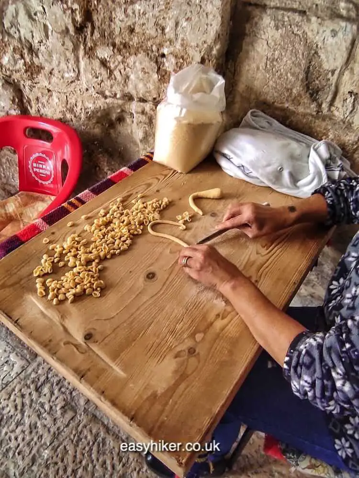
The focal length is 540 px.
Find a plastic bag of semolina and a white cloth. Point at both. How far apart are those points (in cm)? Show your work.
Plastic bag of semolina: at (189, 117), depth ≈ 127.5 cm
White cloth: at (278, 156), depth ≈ 129.0 cm
Gap across the image ≈ 22.9 cm
Depth gap = 129.0 - 127.5 = 1.5 cm
Total distance = sqrt(gap across the image^2 + depth gap^2) = sqrt(22.9^2 + 1.5^2) = 22.9 cm
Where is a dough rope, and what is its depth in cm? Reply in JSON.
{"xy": [167, 235], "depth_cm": 114.4}
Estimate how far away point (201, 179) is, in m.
1.325
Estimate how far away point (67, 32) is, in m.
1.495
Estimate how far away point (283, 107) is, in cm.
140.4
